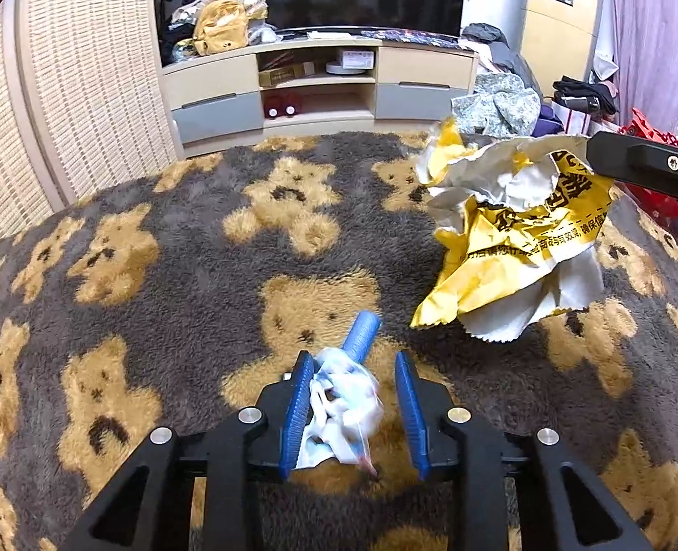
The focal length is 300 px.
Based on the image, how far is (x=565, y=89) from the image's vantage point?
99.6cm

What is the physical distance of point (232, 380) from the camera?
0.140 meters

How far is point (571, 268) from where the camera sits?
99mm

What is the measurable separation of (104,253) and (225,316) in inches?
6.15

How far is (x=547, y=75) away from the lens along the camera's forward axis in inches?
43.79

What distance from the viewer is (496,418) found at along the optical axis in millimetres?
122

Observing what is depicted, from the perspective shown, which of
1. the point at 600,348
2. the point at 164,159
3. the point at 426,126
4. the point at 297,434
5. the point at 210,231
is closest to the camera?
the point at 297,434

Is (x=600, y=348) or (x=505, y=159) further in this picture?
(x=600, y=348)

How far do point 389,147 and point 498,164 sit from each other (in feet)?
0.732

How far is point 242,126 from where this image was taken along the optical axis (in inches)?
46.63

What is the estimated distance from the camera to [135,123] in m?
0.576

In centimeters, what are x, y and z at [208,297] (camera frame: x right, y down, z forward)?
(-8.2, 1.4, 17.6)

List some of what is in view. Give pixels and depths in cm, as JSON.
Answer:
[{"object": "grey fleece blanket", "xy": [170, 311], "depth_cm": 16.9}]

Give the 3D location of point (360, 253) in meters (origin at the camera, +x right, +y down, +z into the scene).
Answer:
(0.014, -0.014, 0.198)

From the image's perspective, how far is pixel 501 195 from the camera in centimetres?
10.3

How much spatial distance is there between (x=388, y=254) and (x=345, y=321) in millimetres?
60

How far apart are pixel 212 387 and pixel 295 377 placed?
0.217 feet

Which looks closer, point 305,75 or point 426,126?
point 305,75
